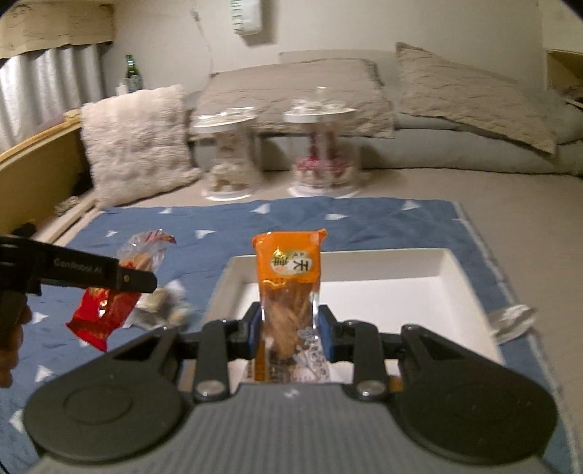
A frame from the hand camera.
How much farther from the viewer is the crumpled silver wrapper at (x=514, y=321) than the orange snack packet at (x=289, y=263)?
That's about 12.5cm.
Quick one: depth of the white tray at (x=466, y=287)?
I'd estimate 28.7cm.
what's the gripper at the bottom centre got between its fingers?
an orange packet
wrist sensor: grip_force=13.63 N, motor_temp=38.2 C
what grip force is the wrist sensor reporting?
The grip force is 13.63 N.
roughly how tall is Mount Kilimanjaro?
about 5,895 m
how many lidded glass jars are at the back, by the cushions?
two
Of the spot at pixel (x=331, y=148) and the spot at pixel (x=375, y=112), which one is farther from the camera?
My answer is the spot at pixel (x=375, y=112).
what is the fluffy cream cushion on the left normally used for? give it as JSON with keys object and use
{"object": "cushion", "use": "leaning or resting on comfortably"}
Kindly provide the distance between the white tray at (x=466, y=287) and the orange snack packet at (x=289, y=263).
My estimate is 26.9cm.
